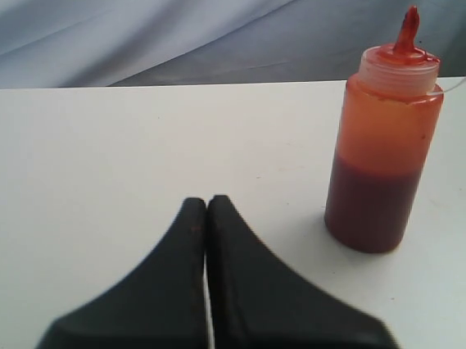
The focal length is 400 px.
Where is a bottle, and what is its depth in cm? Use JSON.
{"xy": [383, 140], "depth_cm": 30.7}
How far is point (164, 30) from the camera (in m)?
1.099
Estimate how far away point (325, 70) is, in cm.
119.3
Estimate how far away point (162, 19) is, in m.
1.084
